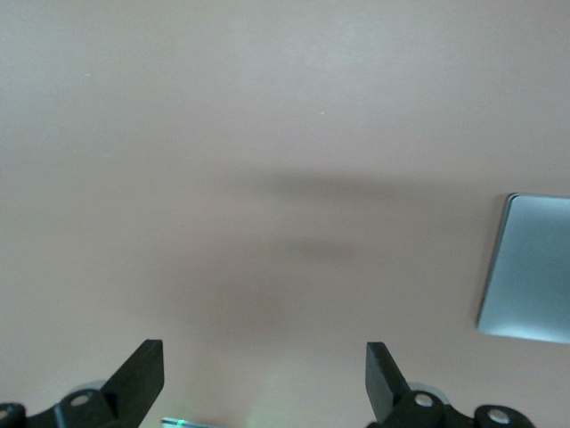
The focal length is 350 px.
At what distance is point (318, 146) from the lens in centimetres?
46.2

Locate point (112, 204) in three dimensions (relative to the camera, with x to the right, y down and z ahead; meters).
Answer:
(-0.270, -0.020, 0.529)

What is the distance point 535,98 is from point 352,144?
22.3 centimetres

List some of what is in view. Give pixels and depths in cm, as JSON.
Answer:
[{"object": "laptop", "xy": [529, 267], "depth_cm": 46.7}]

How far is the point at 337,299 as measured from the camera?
20.67 inches

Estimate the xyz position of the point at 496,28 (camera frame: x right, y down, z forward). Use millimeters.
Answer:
(241, -218, 395)

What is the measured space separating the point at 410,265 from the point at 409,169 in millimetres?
138

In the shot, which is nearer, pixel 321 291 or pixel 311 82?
pixel 311 82

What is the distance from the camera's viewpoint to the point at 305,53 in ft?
1.409

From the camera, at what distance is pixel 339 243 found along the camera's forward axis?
49.8 centimetres

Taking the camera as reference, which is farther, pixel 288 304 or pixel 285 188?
pixel 288 304

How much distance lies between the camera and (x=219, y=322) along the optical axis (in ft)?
1.858

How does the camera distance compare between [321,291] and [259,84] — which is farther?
[321,291]

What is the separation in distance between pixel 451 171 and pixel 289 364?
39.1cm

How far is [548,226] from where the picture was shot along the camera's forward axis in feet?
1.470

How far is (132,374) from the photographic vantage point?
0.120m

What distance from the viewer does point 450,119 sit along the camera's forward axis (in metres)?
0.430

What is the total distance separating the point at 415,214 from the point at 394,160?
80 mm
